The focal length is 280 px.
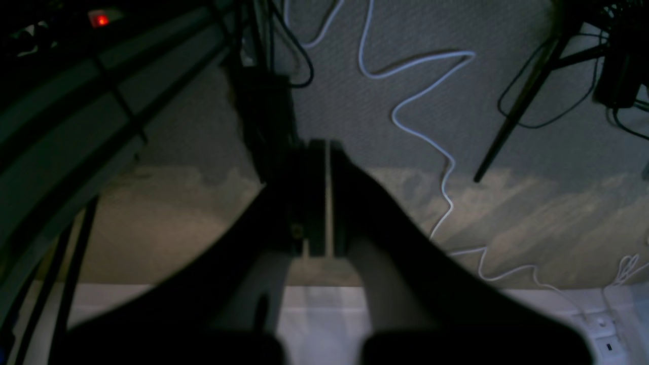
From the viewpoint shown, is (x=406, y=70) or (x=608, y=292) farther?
(x=608, y=292)

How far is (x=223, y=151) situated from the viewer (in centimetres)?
67.9

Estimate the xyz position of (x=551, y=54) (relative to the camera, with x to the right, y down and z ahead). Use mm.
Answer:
(441, -251, 536)

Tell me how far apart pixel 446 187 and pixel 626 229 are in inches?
28.75

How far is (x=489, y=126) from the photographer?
0.644m

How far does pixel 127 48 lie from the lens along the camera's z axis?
18.0 centimetres

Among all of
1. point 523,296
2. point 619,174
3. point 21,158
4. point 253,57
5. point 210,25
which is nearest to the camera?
point 21,158

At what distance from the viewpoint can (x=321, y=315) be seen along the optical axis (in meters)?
1.056

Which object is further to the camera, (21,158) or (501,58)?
(501,58)

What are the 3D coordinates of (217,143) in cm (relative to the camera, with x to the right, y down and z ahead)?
(-25.8, -9.5, 66.4)

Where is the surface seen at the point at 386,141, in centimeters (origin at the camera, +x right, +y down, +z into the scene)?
(14.4, -9.8, 65.8)

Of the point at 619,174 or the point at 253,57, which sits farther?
the point at 619,174

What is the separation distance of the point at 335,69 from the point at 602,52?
0.492 m

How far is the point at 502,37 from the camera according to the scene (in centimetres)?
51.8

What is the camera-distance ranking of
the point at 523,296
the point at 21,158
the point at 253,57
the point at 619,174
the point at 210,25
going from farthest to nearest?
1. the point at 523,296
2. the point at 619,174
3. the point at 253,57
4. the point at 210,25
5. the point at 21,158

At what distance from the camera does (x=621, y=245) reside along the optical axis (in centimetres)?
98.7

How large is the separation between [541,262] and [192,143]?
1.251m

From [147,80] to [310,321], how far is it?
1.031 m

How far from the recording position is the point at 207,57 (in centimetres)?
29.7

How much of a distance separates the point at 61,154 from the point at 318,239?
0.140 meters

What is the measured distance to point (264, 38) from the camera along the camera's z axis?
1.630 ft

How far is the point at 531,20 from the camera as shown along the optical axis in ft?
1.640

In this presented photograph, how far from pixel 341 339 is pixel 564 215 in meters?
0.850
